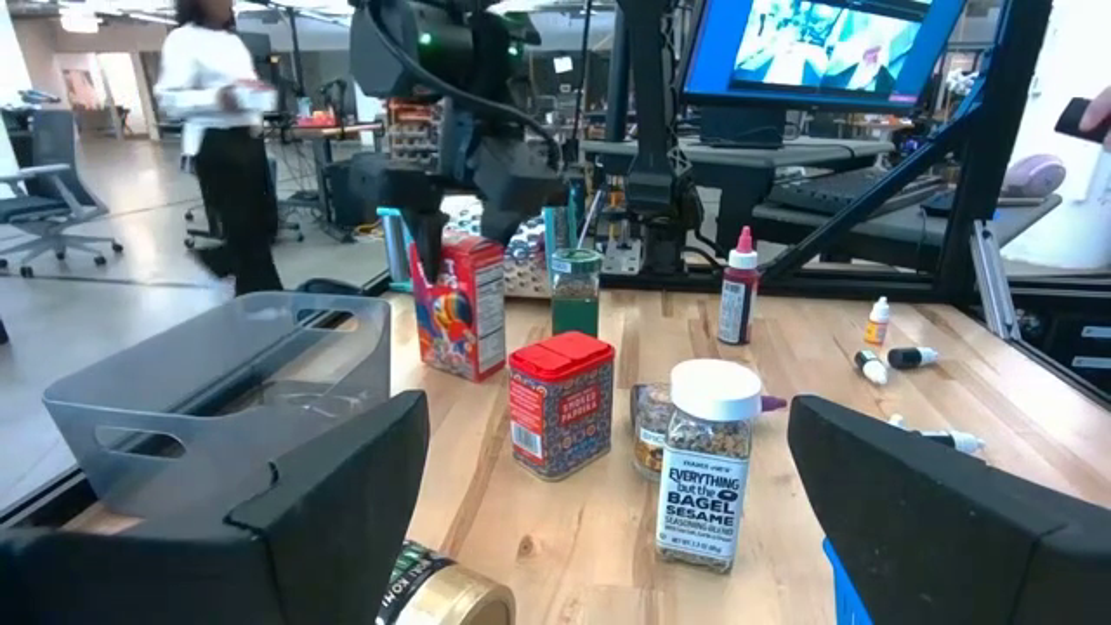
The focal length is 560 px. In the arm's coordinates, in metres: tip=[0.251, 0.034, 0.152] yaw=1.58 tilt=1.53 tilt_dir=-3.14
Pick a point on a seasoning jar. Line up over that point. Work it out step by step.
Seasoning jar: pixel (710, 467)
Spot straight below the gripper: below the picture
Gap right in the picture ≈ 0.071 m
Gap up in the picture ≈ 0.157 m
Picture right, in the arm's axes = (cos(yaw), sin(yaw)) = (cos(1.58), sin(1.58)) = (-0.009, 1.000)
Picture up, in the arm's axes = (-sin(yaw), cos(yaw)) = (-1.000, -0.009)
Move = gap right * picture right + gap up * picture up = 0.071 * (-0.009, 1.000) + 0.157 * (-1.000, -0.009) = (-0.158, 0.070) m
New position = tip + move = (0.251, 0.034) + (-0.158, 0.070) = (0.093, 0.104) m
Length of the move = sqrt((-0.158)^2 + 0.070^2) = 0.173 m
Lined up before the move (within 0.02 m)? 0.173 >= 0.02, so no
